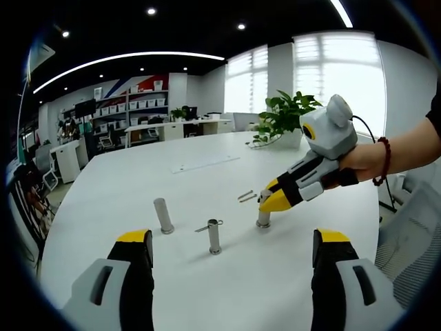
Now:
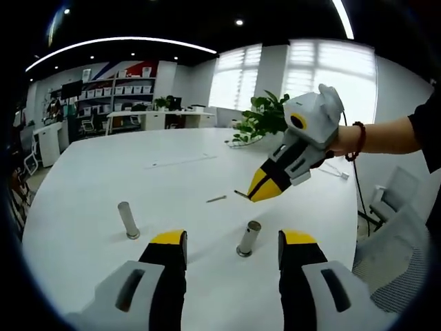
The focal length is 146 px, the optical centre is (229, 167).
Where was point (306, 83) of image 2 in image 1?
[316, 78]
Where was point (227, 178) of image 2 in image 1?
[251, 176]
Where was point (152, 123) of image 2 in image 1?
[171, 133]
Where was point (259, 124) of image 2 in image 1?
[276, 123]
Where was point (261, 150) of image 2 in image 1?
[281, 148]
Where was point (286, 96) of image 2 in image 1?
[298, 93]
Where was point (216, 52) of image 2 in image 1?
[224, 59]
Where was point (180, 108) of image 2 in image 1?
[196, 117]
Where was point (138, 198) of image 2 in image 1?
[169, 199]
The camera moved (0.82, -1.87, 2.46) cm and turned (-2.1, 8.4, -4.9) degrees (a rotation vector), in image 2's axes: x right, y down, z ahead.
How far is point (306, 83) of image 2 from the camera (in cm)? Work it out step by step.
Same point in image 1: (316, 78)
Lens distortion: too large to triangulate
Depth ~ 204.1 cm
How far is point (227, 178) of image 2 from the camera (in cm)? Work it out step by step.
Same point in image 1: (251, 176)
Lens distortion: small
With the camera's turn undone = (251, 176) rotated by (2.1, -8.4, 4.9) degrees = (229, 171)
Disparity in y = 171 - 178 = -7 px, too small to triangulate
Depth ~ 43.7 cm
